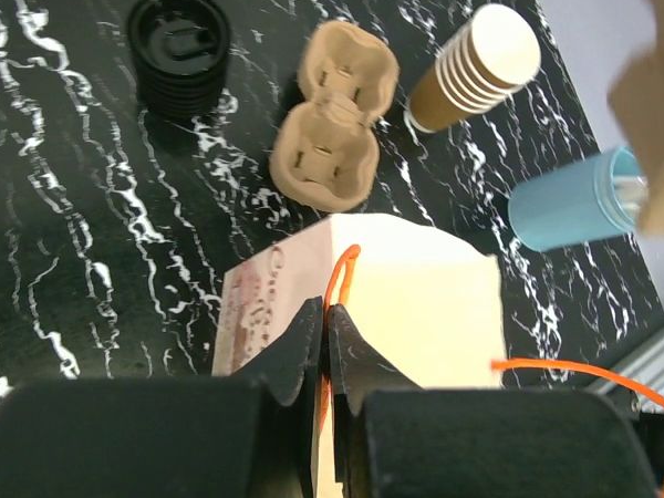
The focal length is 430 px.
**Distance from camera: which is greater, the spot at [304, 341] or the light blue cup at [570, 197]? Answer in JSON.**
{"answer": "light blue cup at [570, 197]"}

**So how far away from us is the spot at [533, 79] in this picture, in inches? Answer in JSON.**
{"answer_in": 27.0}

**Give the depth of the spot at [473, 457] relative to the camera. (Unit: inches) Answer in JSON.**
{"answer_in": 1.2}

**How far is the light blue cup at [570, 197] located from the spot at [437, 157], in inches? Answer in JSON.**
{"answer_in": 6.8}

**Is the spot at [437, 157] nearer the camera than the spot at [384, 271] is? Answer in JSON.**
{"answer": false}

